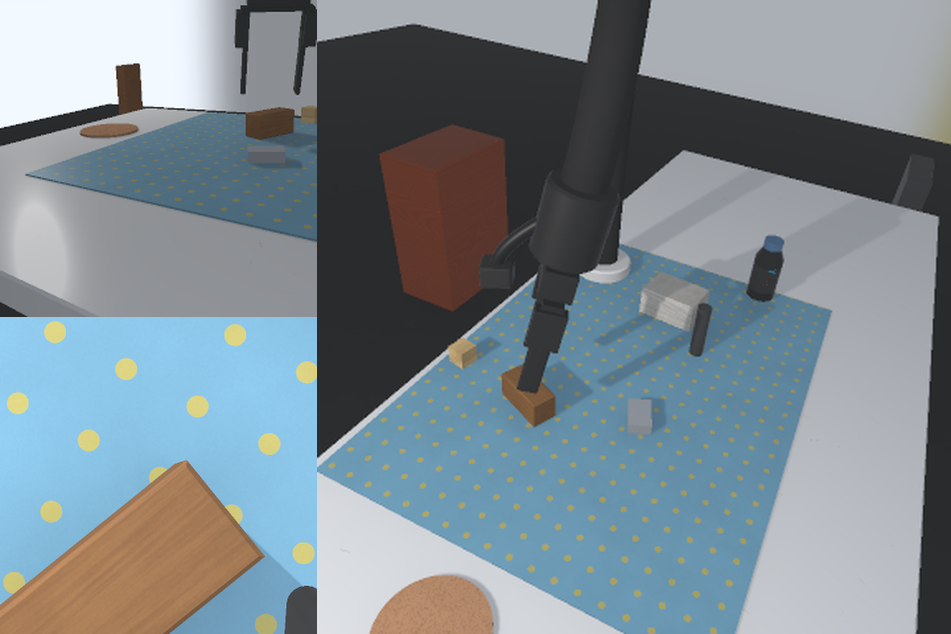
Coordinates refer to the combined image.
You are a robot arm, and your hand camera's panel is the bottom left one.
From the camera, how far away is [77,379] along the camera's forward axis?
0.578 feet

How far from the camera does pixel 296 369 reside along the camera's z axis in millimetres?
180

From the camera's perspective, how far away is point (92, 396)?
17.7 cm

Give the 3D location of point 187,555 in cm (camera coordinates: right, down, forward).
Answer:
(0.7, 1.9, 14.1)

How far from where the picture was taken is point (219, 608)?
17.8cm

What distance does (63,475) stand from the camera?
0.577 feet

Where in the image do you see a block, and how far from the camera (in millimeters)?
[116,593], 140 millimeters

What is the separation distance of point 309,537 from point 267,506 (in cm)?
1.6

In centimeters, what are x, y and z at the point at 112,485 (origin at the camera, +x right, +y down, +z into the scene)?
(-1.4, 0.3, 17.7)

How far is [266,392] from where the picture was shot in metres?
0.180

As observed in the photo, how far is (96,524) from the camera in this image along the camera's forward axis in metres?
0.176

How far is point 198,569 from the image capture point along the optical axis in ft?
0.464
